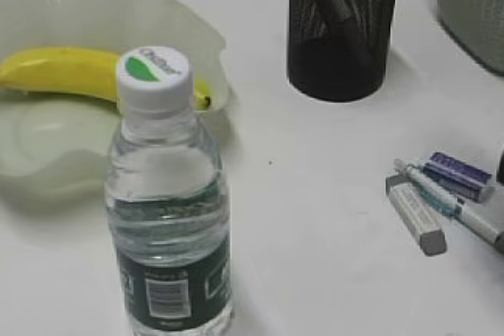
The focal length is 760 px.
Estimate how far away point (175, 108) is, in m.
0.313
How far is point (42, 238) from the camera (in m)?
0.474
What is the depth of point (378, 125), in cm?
56.3
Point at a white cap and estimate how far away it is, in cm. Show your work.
Pixel: (154, 73)
Edge pixels: (117, 82), (192, 82)
Apparent span = 192 − 117 = 75 px
True span ≈ 3.0 cm
Depth = focal length × true span / apparent span = 760 × 3.0 / 75 = 30.4 cm
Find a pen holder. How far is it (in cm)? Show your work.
Pixel: (341, 13)
Edge pixels: (290, 5), (390, 21)
Apparent span = √((390 − 290)² + (21 − 5)²) = 101 px
True span ≈ 7.2 cm
Depth = focal length × true span / apparent span = 760 × 7.2 / 101 = 54.2 cm
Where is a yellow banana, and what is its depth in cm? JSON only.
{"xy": [73, 70], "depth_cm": 54.3}
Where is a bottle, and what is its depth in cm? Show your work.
Pixel: (164, 190)
Edge pixels: (106, 202), (227, 198)
Apparent span = √((227 − 106)² + (202 − 198)²) = 121 px
True span ≈ 5.5 cm
Depth = focal length × true span / apparent span = 760 × 5.5 / 121 = 34.5 cm
